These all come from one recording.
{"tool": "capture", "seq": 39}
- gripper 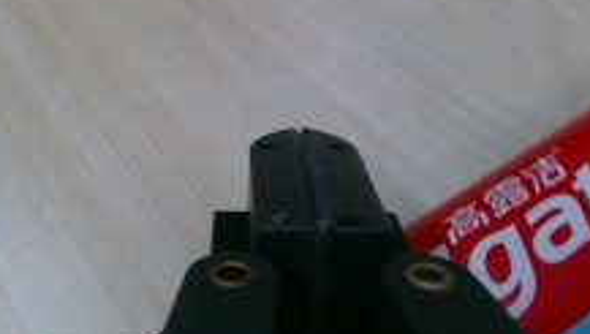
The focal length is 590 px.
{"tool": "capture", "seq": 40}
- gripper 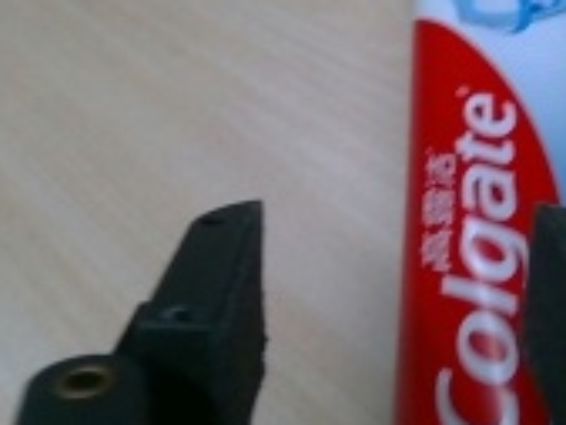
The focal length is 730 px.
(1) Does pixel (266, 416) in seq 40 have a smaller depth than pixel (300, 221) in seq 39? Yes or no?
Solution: No.
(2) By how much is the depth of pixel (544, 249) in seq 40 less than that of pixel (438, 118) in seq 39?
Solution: 5.9 centimeters.
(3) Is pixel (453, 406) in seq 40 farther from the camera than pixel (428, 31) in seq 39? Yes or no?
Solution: No.
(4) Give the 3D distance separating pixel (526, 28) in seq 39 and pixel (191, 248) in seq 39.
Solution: 10.1 centimeters.
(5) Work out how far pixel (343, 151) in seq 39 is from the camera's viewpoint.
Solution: 9.8 centimeters.
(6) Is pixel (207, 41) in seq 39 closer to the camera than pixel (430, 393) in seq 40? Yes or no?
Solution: No.
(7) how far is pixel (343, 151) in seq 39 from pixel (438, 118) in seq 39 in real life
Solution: 5.8 centimeters.
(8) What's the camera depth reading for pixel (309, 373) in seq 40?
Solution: 15.1 centimeters.
